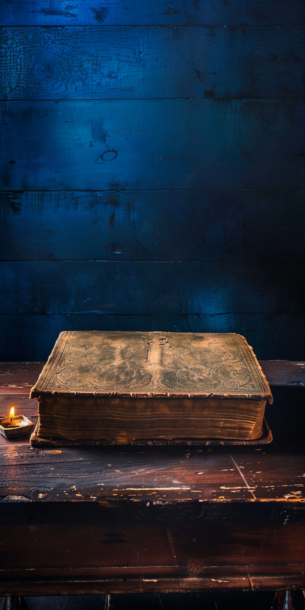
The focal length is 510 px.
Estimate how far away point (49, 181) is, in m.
0.957
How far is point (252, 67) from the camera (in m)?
0.928
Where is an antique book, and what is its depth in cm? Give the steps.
Location: (151, 387)
Edges: (30, 391), (268, 387)
Size in pixels = sqrt((268 - 30)^2 + (391 - 387)^2) = 238 px
Real size: about 30.0 cm
Depth = focal length * real size / size in pixels = 510 * 30.0 / 238 = 64.3 cm
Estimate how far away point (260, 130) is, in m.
0.945
